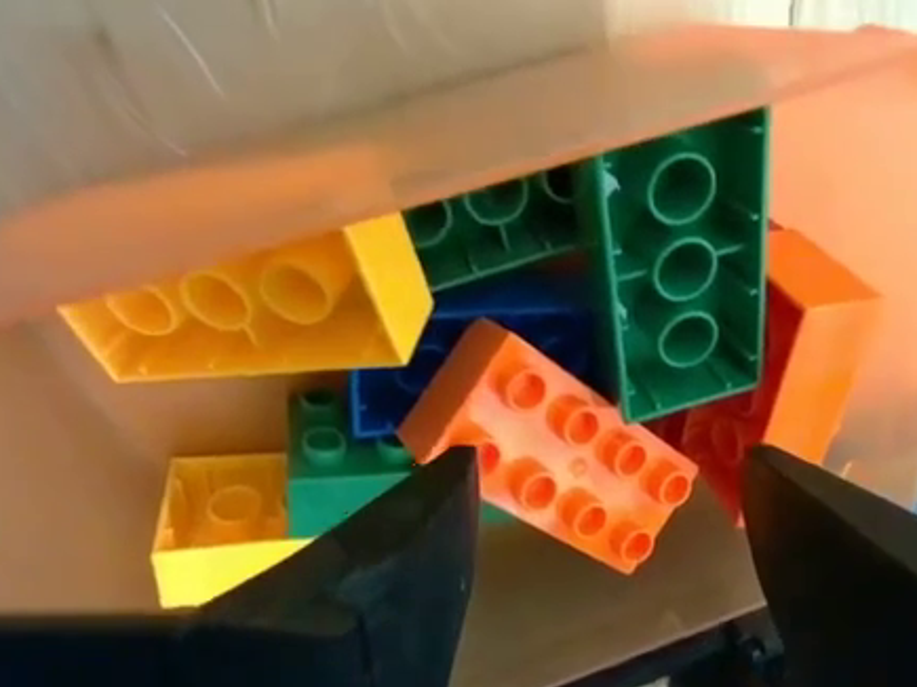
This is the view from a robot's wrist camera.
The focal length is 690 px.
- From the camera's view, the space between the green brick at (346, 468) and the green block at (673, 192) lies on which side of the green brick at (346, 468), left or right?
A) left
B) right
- B) right
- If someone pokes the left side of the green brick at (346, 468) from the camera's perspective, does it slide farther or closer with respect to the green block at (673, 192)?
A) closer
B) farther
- A) closer
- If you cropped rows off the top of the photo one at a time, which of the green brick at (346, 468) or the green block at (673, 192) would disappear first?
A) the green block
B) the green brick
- A) the green block
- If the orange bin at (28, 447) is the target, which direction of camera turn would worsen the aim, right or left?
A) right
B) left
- A) right
